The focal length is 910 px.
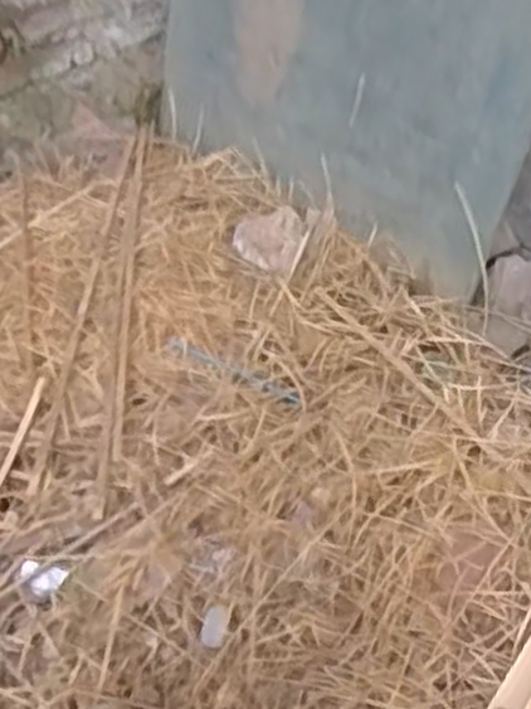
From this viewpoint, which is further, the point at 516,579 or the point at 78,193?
the point at 78,193

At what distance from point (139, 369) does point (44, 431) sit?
13.8 centimetres

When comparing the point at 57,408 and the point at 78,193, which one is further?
the point at 78,193

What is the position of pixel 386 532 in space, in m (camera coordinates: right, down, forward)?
(0.133, 0.193, 0.972)

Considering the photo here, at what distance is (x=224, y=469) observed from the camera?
3.657 feet

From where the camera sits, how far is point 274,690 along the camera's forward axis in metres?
0.931

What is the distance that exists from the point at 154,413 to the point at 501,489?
44.0 cm

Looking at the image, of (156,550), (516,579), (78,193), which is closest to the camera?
(516,579)

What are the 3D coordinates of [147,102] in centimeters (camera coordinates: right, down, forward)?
(-19.6, -43.4, 162.2)

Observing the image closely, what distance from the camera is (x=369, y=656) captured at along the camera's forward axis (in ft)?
2.989

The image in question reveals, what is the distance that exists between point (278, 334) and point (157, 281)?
0.192 m

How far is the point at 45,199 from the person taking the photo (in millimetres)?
1439

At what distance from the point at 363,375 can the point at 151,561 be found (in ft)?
1.128

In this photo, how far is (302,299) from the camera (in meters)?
1.272

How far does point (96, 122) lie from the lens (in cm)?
160.8

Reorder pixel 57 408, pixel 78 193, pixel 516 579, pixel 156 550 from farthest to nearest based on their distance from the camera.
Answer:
pixel 78 193 > pixel 57 408 > pixel 156 550 > pixel 516 579

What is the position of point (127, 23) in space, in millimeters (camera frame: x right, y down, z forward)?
(-221, -548, 1564)

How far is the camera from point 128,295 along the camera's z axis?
1286mm

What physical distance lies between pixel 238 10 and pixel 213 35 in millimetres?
75

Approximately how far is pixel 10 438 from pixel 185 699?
40.3cm

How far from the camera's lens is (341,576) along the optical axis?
968 millimetres

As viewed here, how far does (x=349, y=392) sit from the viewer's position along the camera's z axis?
1147 mm
